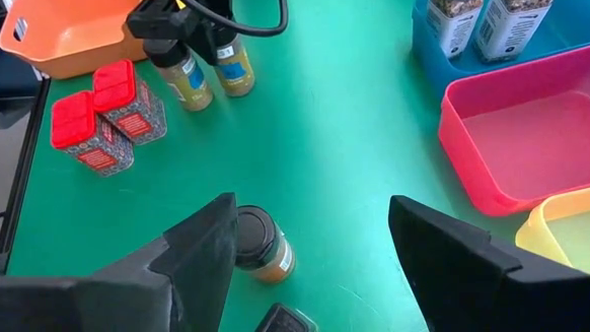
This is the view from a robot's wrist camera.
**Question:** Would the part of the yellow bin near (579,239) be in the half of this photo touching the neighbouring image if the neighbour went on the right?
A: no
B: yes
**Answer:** B

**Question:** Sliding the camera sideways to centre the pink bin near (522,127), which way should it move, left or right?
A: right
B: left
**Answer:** A

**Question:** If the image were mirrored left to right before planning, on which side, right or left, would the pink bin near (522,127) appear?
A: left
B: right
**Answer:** A

